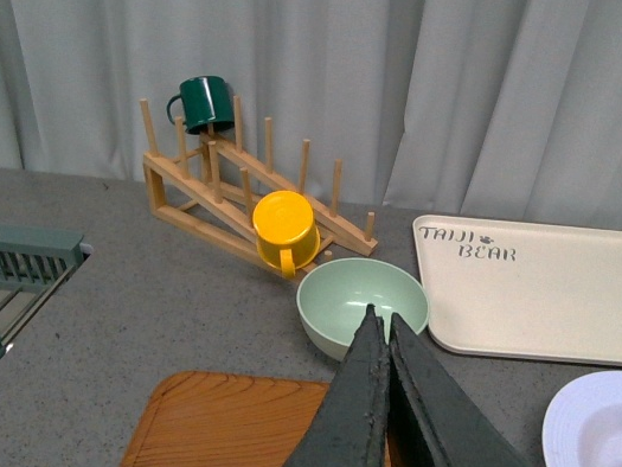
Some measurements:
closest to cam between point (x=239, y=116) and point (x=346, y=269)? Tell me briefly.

Point (x=346, y=269), I think.

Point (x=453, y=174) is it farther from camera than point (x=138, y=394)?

Yes.

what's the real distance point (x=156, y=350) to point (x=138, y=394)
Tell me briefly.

approx 2.2 inches

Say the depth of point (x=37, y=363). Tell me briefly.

Point (x=37, y=363) sits about 18.5 inches away.

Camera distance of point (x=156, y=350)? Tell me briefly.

It's roughly 19.2 inches from the lens.

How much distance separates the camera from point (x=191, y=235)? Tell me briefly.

26.4 inches, roughly.

